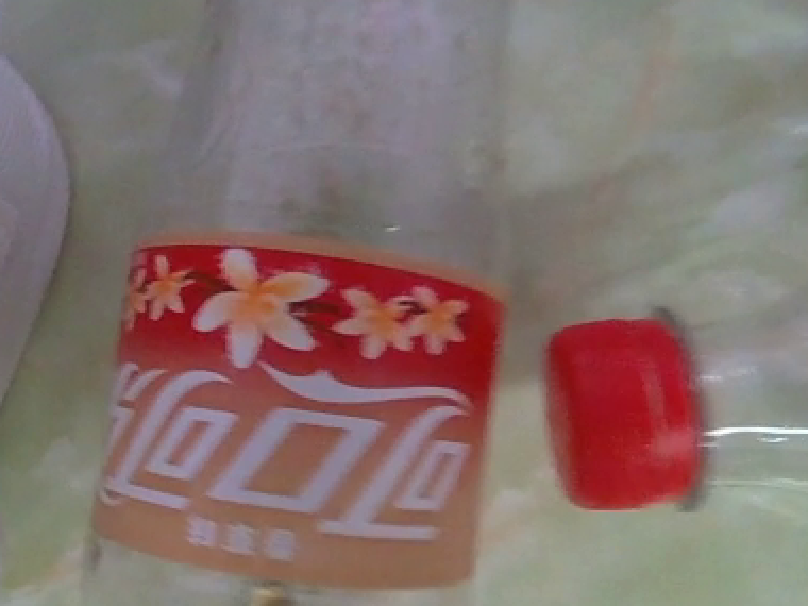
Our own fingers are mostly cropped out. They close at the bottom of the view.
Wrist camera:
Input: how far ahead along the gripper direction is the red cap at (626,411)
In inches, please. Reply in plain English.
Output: Something like 1.3 inches.
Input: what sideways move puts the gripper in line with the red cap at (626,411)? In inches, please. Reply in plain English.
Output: 1.7 inches right, approximately.
